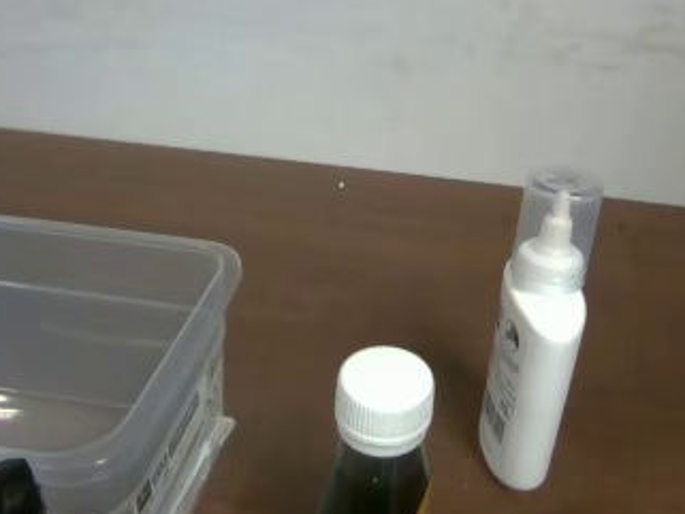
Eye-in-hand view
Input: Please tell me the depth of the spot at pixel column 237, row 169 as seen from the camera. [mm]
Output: 626 millimetres
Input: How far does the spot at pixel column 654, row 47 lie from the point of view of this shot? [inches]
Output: 21.2 inches
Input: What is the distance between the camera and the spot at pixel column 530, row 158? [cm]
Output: 60.5 centimetres
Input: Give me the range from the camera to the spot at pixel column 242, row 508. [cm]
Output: 30.8 centimetres
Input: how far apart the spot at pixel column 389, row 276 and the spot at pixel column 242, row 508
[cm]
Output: 21.1 centimetres
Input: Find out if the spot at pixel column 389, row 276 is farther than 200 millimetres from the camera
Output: Yes
